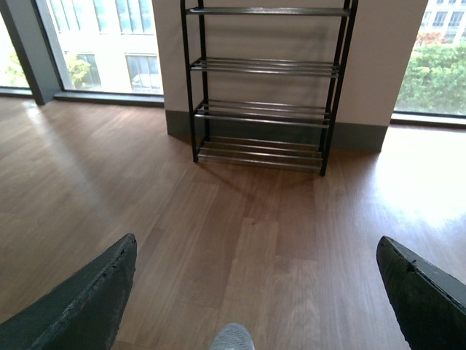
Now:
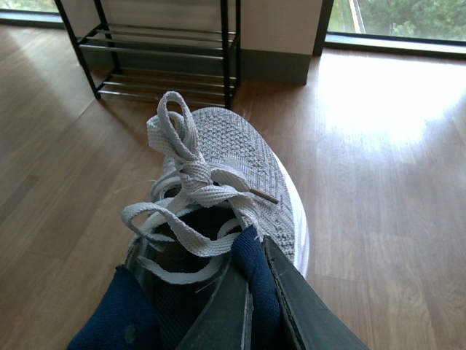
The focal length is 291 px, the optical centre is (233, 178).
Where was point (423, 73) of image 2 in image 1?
[423, 137]
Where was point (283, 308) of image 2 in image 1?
on the gripper
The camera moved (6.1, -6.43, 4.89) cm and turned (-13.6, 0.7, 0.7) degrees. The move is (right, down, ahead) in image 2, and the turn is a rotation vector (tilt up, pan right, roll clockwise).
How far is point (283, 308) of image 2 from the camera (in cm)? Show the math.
In image 1: it moves with the camera, so can't triangulate
Depth by eye ~ 6.7 cm
